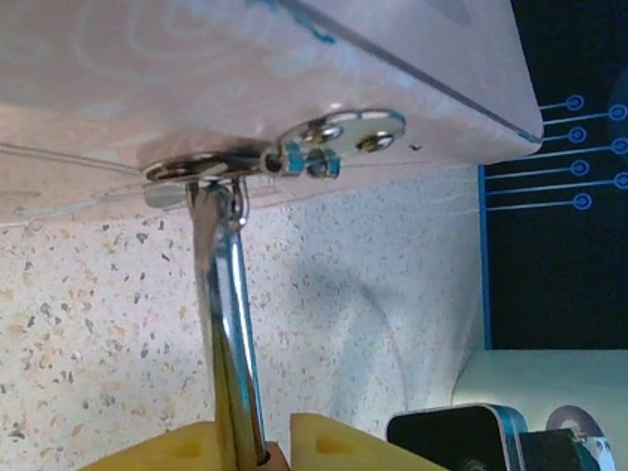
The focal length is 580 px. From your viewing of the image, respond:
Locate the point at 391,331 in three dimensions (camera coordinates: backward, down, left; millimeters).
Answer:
(-362, 58, -46)

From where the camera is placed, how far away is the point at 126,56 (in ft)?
0.147

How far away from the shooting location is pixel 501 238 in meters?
0.679

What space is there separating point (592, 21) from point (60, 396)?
702 millimetres

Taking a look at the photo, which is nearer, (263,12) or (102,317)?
(263,12)

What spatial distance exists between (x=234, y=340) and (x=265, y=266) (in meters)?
0.160

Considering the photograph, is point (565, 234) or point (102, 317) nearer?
point (102, 317)

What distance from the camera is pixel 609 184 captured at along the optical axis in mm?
637

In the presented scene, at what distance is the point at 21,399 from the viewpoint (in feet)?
0.436

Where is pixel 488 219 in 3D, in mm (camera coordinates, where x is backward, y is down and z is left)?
(-689, -19, -197)

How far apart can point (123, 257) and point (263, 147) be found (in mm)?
107

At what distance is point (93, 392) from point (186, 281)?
0.050 metres

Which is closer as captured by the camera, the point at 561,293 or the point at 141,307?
the point at 141,307

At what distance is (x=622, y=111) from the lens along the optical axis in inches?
25.30

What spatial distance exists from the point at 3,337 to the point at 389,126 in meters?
0.107

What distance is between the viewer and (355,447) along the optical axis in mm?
78

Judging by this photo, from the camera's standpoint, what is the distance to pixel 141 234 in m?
0.174

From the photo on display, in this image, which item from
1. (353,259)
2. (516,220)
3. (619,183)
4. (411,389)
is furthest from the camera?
(516,220)

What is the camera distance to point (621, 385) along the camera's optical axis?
1.434 feet

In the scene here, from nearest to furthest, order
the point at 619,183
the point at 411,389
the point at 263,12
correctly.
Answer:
the point at 263,12, the point at 411,389, the point at 619,183

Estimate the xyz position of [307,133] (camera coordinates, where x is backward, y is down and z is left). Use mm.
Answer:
(-68, -12, 1)

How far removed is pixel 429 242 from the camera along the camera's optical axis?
44.7cm

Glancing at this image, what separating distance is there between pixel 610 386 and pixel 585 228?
24.4cm
